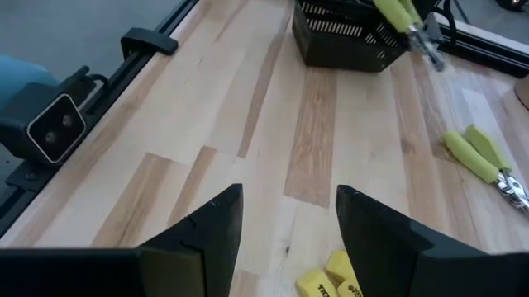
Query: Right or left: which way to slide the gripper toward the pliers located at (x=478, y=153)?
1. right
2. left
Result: 1. right
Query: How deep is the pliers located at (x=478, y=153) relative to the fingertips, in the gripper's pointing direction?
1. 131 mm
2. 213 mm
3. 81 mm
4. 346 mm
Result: 2. 213 mm
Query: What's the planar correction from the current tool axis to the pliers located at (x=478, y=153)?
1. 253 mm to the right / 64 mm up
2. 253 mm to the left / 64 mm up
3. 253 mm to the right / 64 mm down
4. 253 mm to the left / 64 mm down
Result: 3. 253 mm to the right / 64 mm down
